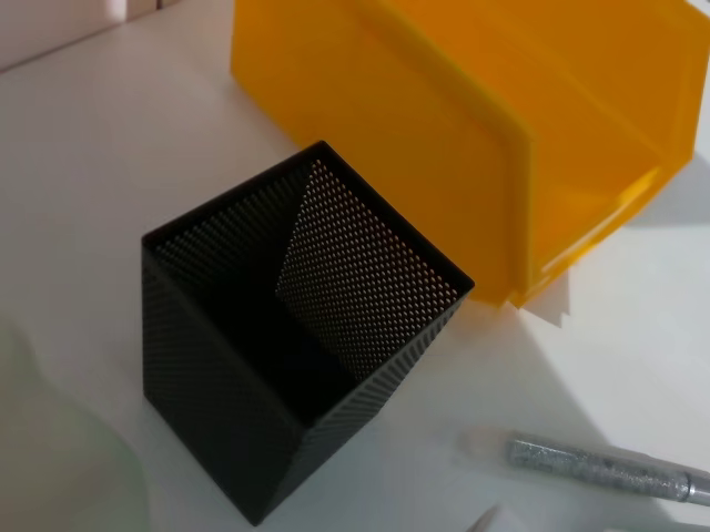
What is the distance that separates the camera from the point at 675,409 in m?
0.33

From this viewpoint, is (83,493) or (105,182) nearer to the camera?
(83,493)

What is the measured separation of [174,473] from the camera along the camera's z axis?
0.865 feet

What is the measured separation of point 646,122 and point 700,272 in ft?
0.33

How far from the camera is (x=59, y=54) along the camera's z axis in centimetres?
37.2

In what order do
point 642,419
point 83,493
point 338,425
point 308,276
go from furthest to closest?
point 642,419 > point 308,276 > point 83,493 > point 338,425

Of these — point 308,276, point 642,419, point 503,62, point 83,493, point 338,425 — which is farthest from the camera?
point 503,62

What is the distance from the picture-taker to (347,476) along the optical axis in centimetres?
27.8

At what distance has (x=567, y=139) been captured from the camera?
0.36 m

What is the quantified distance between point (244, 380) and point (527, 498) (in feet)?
0.52

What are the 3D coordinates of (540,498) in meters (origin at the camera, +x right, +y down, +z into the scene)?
(0.082, 0.098, 0.290)

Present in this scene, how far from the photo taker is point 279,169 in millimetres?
218

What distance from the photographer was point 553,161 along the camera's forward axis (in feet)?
1.22

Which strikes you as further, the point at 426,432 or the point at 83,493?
the point at 426,432

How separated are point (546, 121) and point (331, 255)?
6.91 inches

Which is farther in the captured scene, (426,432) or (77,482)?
(426,432)

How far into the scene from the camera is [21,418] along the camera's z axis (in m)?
0.25

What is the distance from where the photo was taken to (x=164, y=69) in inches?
15.13

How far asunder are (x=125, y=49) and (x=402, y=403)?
0.25 metres

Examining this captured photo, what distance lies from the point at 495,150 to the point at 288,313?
0.12 meters

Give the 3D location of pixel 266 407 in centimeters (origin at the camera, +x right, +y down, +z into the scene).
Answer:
(-2.2, 3.8, 18.6)

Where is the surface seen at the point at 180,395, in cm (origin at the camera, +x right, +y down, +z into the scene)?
(-5.9, 4.5, 24.1)

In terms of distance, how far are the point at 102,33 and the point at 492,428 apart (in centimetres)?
30.1
